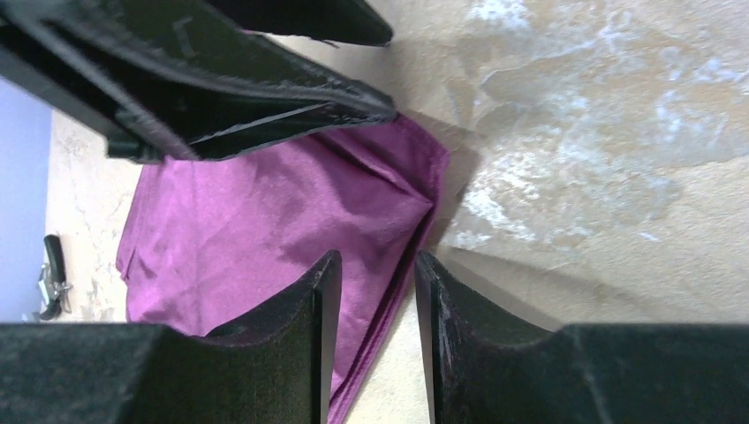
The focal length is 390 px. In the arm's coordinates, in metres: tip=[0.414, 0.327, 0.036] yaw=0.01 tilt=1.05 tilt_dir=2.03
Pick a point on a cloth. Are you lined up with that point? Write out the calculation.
Cloth: pixel (238, 220)
Going straight down, the gripper lands at: (401, 254)
Gap right in the picture ≈ -0.117 m
Gap up in the picture ≈ 0.014 m
Picture right, in the arm's axes = (cos(yaw), sin(yaw)) = (cos(0.01), sin(0.01)) = (1.000, 0.010)
Picture up, in the arm's axes = (-sin(yaw), cos(yaw)) = (-0.010, 1.000)
Move = gap right × picture right + gap up × picture up = -0.117 × (1.000, 0.010) + 0.014 × (-0.010, 1.000) = (-0.117, 0.013) m
Goal = tip + move = (0.414, 0.327) + (-0.117, 0.013) = (0.297, 0.340) m
Length of the move = √((-0.117)² + 0.013²) = 0.118 m
Lined up (within 0.02 m)? 0.118 ≥ 0.02, so no
